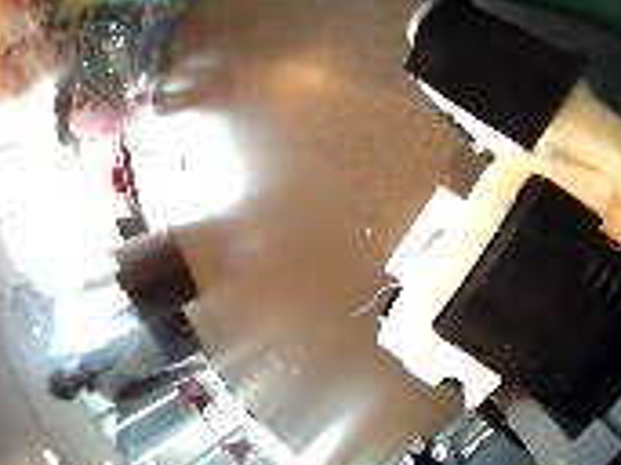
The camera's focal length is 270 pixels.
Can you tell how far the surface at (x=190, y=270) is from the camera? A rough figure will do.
About 355 mm.
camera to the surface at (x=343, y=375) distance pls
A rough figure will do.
About 147 mm.
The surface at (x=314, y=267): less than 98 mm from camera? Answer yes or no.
No.
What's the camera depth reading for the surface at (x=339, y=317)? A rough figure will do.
About 124 mm.
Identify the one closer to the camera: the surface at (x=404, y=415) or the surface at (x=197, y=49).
The surface at (x=404, y=415).
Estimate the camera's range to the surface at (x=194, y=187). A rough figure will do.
About 217 mm.
